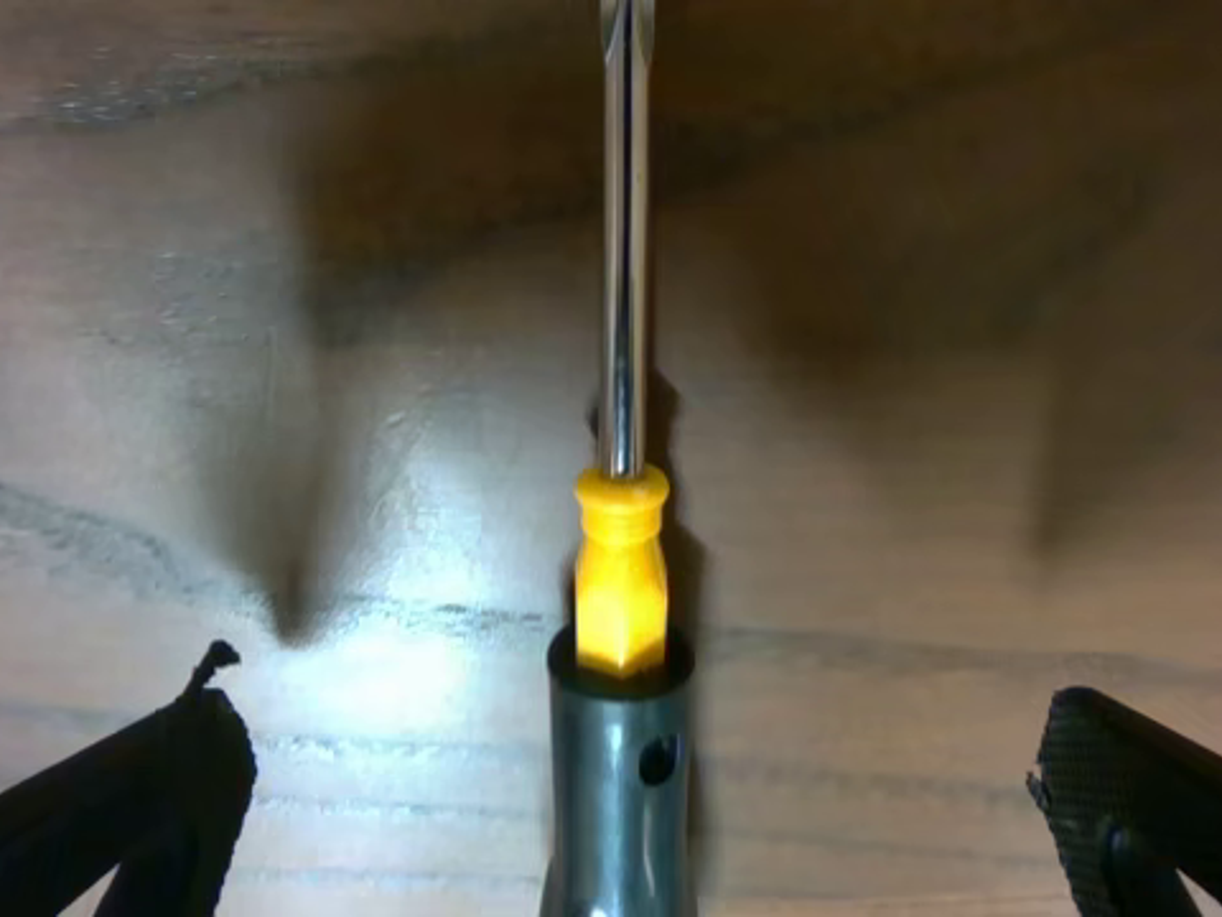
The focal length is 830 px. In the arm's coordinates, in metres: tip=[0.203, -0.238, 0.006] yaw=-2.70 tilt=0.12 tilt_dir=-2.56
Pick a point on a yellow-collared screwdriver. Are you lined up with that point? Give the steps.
Yellow-collared screwdriver: pixel (622, 551)
Where the gripper would land: (633, 745)
Gap right in the picture ≈ -0.001 m
Gap up in the picture ≈ 0.024 m
Picture right, in the arm's axes = (cos(yaw), sin(yaw)) = (cos(-2.70), sin(-2.70)) = (-0.904, -0.427)
Picture up, in the arm's axes = (-sin(yaw), cos(yaw)) = (0.427, -0.904)
Move = gap right × picture right + gap up × picture up = -0.001 × (-0.904, -0.427) + 0.024 × (0.427, -0.904) = (0.011, -0.021) m
Goal = tip + move = (0.203, -0.238) + (0.011, -0.021) = (0.214, -0.259) m
Length of the move = √(0.011² + (-0.021)²) = 0.024 m
Lined up (within 0.02 m)? 0.024 ≥ 0.02, so no
